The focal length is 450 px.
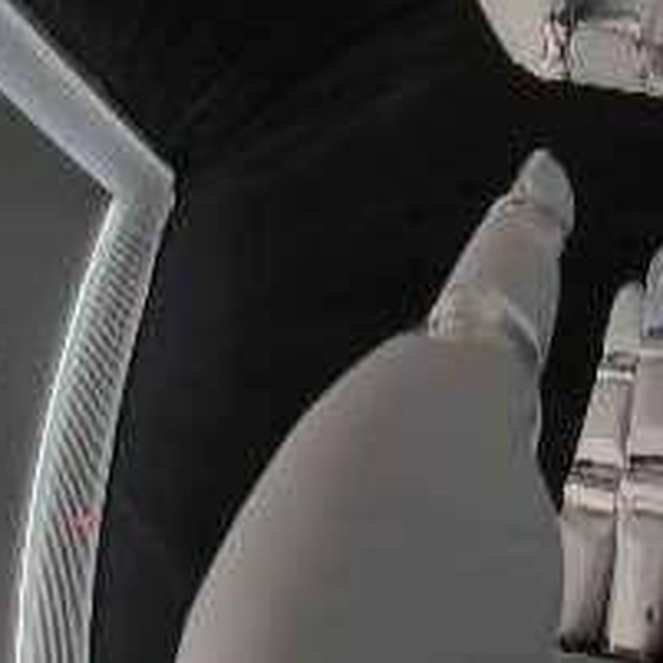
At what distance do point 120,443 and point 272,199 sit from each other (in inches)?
25.89

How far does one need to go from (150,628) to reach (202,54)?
51.74 inches

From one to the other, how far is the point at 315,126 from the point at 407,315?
2.206 ft

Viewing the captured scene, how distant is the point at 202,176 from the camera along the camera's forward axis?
155.5 centimetres

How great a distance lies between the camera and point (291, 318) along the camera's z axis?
98.7 centimetres

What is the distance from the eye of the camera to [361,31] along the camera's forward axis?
1400mm

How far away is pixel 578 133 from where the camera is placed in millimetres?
757

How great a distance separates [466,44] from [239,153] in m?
0.748

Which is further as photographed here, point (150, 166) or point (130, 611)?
point (150, 166)

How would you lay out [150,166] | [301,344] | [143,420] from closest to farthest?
1. [301,344]
2. [143,420]
3. [150,166]

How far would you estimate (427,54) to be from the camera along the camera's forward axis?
1144mm

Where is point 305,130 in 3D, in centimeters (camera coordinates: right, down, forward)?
(-9.4, -45.1, 129.8)

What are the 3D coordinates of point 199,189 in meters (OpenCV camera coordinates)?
(-0.450, -0.368, 1.527)

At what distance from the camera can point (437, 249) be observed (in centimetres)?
83.0

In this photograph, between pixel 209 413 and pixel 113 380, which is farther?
pixel 113 380

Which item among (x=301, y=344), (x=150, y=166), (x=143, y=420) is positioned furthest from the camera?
(x=150, y=166)

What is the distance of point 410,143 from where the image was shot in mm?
1011

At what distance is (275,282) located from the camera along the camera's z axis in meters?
1.072

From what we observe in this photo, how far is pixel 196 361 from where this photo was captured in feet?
3.747

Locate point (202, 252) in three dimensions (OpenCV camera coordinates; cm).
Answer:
(-37.3, -18.0, 133.3)

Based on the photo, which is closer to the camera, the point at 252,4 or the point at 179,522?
the point at 179,522

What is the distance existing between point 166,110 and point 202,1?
334 millimetres

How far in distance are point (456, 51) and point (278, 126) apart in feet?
1.869
